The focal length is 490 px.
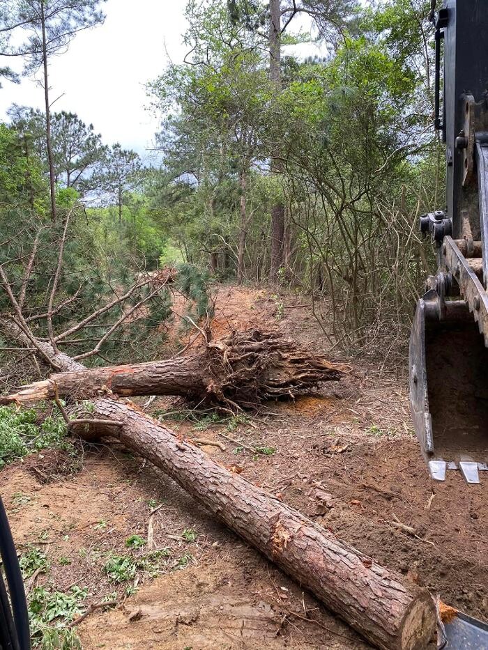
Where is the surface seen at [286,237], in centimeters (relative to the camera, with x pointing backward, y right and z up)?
(-1291, 113, 232)

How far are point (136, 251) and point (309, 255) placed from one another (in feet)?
12.8

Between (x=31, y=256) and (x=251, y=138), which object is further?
(x=251, y=138)

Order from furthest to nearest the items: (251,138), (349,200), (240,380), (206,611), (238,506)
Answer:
(251,138), (349,200), (240,380), (238,506), (206,611)

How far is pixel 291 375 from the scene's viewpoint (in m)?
5.80

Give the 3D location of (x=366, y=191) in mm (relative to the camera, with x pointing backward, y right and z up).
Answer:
(-6441, 1613, 1765)

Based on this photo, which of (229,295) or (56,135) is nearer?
(229,295)

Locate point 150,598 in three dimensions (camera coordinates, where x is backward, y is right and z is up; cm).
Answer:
(-267, -51, -150)

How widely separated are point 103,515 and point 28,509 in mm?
539

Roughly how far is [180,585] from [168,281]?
502 cm

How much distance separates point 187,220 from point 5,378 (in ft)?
45.7

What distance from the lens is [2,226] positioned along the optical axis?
7.95 metres

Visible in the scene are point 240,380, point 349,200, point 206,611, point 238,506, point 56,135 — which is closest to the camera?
point 206,611

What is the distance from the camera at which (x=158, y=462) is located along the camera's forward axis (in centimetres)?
396

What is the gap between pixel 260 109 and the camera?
25.0ft

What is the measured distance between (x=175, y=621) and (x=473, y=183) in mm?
2596

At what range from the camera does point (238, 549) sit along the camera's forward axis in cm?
314

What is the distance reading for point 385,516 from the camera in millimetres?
3324

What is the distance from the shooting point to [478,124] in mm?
2150

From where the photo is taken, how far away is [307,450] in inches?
178

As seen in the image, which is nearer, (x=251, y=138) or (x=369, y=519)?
(x=369, y=519)

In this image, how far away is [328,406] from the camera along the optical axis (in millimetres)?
5707

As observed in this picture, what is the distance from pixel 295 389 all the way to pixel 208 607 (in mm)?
3443
